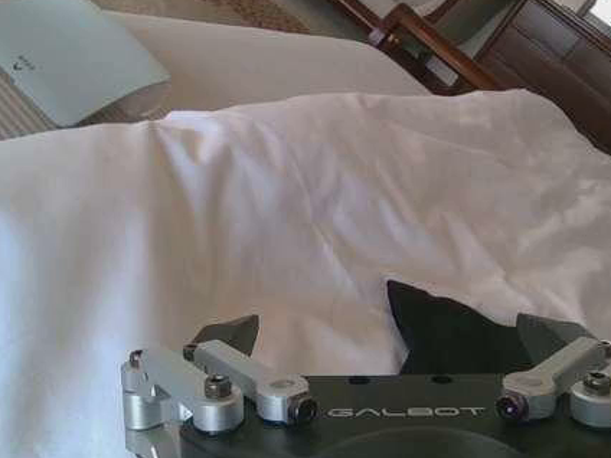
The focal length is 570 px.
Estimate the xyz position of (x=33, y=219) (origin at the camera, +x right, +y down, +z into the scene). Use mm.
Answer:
(-113, -4, 249)

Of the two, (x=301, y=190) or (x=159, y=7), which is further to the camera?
(x=159, y=7)

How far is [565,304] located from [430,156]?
0.686 ft

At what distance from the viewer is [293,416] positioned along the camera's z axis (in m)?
0.124

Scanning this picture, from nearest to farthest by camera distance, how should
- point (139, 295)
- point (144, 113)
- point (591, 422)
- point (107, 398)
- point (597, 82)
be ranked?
point (591, 422) < point (107, 398) < point (139, 295) < point (144, 113) < point (597, 82)

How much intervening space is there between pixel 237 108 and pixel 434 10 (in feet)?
8.896

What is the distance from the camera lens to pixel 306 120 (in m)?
0.457

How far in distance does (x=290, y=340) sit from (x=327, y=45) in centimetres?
122.6

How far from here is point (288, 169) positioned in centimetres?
40.4

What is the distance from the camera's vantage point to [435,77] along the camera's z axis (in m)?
3.376

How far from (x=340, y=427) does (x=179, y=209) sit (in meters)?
0.222

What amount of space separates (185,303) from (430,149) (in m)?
0.414

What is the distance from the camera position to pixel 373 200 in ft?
1.530

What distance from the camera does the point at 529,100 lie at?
53.42 inches

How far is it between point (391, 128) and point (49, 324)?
0.453 meters

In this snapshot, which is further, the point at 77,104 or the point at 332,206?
the point at 77,104

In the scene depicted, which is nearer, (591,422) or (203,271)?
(591,422)

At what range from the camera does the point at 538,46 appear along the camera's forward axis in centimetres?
285.1

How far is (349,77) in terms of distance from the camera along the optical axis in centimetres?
134.3

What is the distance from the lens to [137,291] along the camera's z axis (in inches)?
10.10

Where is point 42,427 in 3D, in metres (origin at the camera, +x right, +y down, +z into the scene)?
(-0.091, 0.069, 0.211)

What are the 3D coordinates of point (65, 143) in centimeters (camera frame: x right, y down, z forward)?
(-12.2, -4.4, 29.9)

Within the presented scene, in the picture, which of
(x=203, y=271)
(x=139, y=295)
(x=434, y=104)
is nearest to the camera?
(x=139, y=295)
